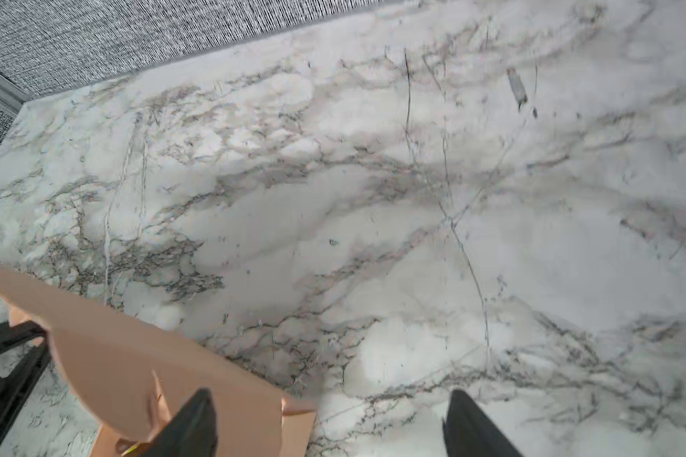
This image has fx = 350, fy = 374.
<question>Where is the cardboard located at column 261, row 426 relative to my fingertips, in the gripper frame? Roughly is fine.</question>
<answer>The gripper should go 4 centimeters to the left, 10 centimeters down and 7 centimeters forward.</answer>
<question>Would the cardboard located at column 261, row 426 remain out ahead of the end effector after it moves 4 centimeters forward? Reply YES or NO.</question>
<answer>YES</answer>
